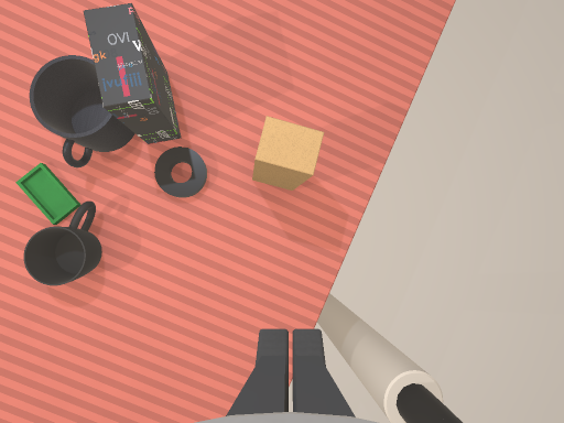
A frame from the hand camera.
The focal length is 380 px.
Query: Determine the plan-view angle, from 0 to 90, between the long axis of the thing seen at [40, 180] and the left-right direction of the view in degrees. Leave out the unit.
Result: 49
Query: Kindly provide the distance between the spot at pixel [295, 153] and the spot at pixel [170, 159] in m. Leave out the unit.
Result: 0.22
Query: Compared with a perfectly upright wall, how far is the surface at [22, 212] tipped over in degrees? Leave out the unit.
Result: 90
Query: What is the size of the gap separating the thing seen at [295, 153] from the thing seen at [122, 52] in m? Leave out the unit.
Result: 0.11
